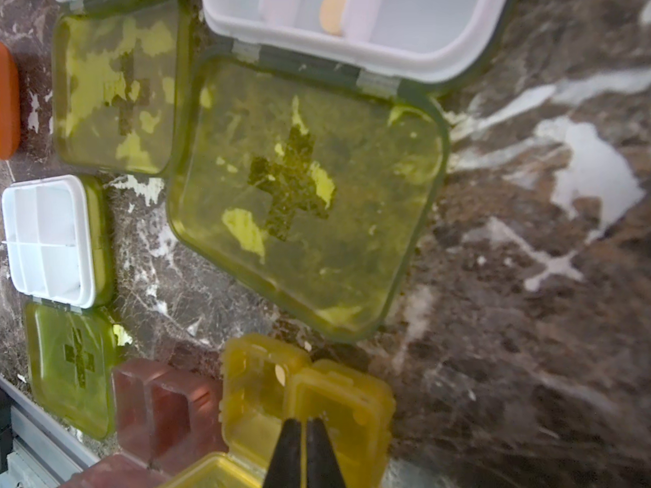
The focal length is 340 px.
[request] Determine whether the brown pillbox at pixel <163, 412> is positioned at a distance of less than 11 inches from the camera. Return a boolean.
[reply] True
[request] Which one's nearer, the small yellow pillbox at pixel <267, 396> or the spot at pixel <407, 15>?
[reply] The spot at pixel <407, 15>.
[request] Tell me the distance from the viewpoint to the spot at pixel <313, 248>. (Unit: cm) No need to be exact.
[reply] 12 centimetres.
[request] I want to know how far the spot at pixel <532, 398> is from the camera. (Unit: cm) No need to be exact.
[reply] 10 centimetres.
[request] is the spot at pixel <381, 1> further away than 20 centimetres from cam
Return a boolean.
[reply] False
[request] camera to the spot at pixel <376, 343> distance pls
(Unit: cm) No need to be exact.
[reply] 11 centimetres.
